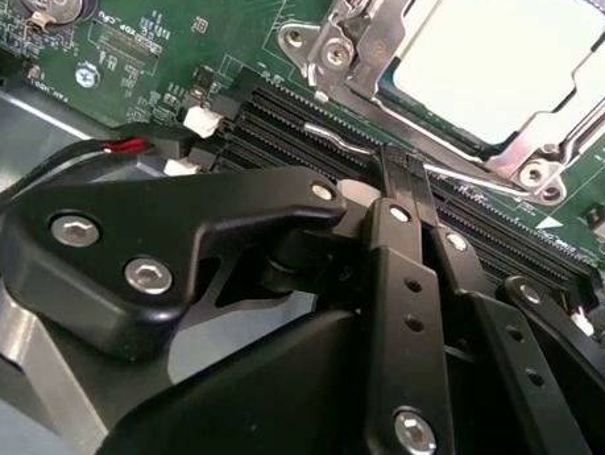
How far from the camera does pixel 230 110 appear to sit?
0.146 metres

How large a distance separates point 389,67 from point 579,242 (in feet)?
0.303

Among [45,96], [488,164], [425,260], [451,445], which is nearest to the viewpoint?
[451,445]

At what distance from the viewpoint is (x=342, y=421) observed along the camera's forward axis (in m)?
0.070

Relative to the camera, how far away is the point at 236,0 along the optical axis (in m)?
0.145

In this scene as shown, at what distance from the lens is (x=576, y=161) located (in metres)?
0.153

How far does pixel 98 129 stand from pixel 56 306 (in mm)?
124

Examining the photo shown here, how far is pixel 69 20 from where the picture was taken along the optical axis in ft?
0.506

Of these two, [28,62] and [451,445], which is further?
[28,62]

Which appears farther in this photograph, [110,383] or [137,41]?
[137,41]

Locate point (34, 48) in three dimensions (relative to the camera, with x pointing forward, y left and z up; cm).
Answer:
(16.9, 8.4, 5.7)

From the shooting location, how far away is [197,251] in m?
0.084

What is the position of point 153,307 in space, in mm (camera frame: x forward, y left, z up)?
(71, 20, -11)

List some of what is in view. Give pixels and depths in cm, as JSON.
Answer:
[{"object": "flat green motherboard", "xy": [165, 25], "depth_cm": 15.5}, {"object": "thin bright metal rod", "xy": [334, 136], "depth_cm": 16.3}]

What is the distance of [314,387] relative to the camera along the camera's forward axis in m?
0.073

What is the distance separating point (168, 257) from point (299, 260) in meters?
0.037

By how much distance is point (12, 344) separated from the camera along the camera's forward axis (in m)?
0.076

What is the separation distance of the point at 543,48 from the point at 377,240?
70 millimetres
